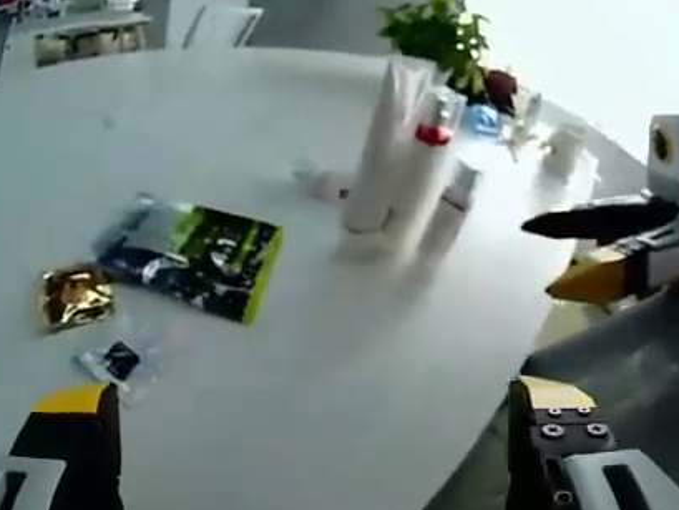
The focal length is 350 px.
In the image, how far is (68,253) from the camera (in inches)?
9.33

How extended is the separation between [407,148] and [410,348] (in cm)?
16.1

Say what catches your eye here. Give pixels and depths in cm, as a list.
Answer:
- green-and-black packet (195,259): 27.5 cm
- small white bottle (452,196): 29.2 cm
- red-collared pump bottle (419,173): 30.5 cm
- tall white tube (376,148): 25.9 cm
- round white table (234,376): 21.3 cm

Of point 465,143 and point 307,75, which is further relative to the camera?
point 307,75

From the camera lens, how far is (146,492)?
5.44 inches

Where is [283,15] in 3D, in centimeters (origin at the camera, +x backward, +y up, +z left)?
(-258.6, 213.1, 45.6)

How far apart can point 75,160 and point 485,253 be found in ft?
1.72

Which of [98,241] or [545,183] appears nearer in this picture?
[98,241]

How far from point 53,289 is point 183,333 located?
0.379ft

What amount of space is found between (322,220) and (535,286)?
269 mm

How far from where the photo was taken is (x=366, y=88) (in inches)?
35.40

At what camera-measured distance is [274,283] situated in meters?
0.28

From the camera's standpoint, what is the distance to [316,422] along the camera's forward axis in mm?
205

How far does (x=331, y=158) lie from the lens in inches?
19.24

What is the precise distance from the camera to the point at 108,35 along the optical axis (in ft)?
8.18

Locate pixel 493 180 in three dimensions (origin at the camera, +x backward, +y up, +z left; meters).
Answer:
(-0.612, 0.136, -0.295)

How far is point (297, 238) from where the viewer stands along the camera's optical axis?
33.6 centimetres

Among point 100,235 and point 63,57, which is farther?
point 63,57
